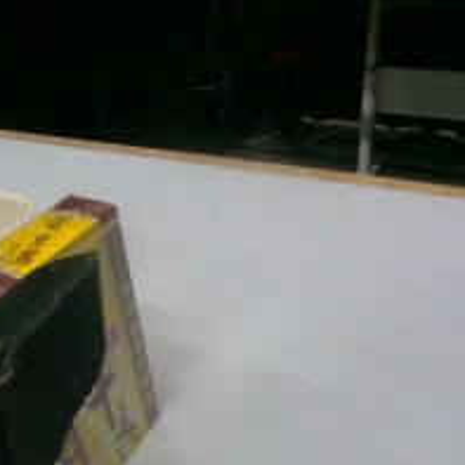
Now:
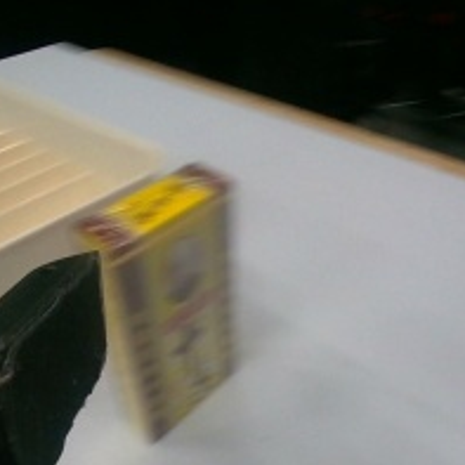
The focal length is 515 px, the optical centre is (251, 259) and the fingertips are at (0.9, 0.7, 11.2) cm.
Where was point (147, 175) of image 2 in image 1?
[16, 227]
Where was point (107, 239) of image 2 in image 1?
out of view
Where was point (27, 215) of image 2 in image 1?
out of view
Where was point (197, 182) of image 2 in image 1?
[76, 214]
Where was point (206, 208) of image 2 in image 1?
[92, 239]
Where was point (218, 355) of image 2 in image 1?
[139, 399]
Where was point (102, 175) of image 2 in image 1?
out of view
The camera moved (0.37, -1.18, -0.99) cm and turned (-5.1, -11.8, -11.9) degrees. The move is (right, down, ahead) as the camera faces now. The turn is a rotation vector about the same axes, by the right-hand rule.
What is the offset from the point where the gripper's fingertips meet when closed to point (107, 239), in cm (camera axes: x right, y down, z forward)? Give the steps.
Same point in image 1: out of view, so can't triangulate
Depth by eye ≈ 17.2 cm
Right of the camera = (x - centre x) * depth / focal length = (107 - 251) * 17.2 / 515 = -4.8 cm
Down from the camera = (y - centre y) * depth / focal length = (239 - 259) * 17.2 / 515 = -0.7 cm
From the fingertips = (right, down, depth) - fingertips = (-4.8, -0.7, 17.2) - (0.9, 0.7, 11.2) = (-5.7, -1.4, 6.0) cm
Between the fingers? no
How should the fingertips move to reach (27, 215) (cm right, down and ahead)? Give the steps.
Same point in image 1: out of view, so can't triangulate
Depth by eye ≈ 29.6 cm
Right of the camera = (x - centre x) * depth / focal length = (27 - 251) * 29.6 / 515 = -12.9 cm
Down from the camera = (y - centre y) * depth / focal length = (215 - 259) * 29.6 / 515 = -2.5 cm
From the fingertips = (right, down, depth) - fingertips = (-12.9, -2.5, 29.6) - (0.9, 0.7, 11.2) = (-13.8, -3.2, 18.4) cm
Between the fingers? no
